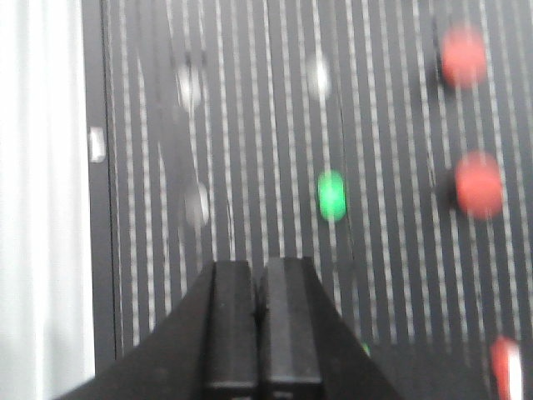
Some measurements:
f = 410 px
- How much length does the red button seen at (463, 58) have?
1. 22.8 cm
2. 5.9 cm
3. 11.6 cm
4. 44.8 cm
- 2. 5.9 cm
